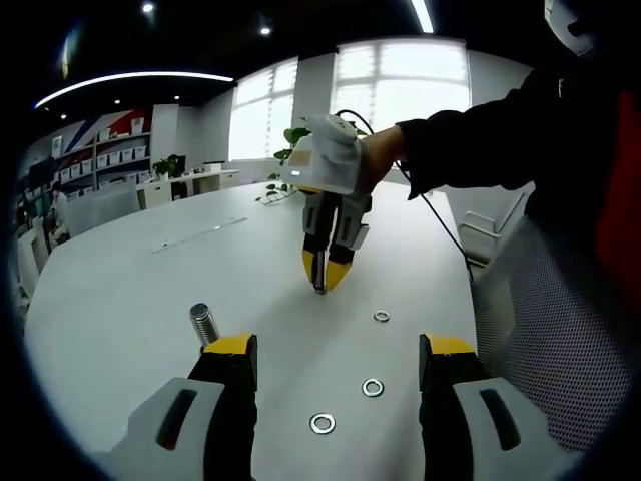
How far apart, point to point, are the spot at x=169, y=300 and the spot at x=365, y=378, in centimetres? ~26.6 centimetres
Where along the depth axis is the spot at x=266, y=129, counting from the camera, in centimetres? ~309.4 centimetres
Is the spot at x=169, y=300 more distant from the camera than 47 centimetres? no
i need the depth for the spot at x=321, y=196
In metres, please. ~0.250 metres
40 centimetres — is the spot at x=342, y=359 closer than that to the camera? yes
